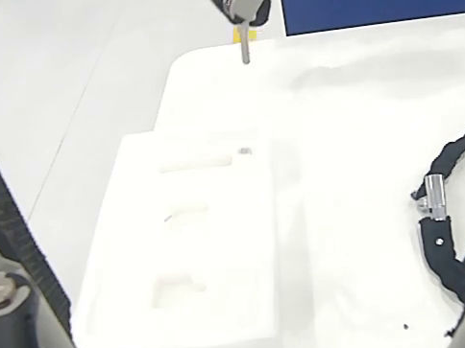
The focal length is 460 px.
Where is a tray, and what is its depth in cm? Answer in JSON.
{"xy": [193, 336], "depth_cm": 41.6}
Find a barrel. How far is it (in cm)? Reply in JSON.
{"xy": [437, 194], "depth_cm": 47.6}
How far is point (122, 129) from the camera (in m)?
1.671
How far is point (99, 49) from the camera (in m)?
2.075
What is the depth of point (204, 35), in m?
2.001
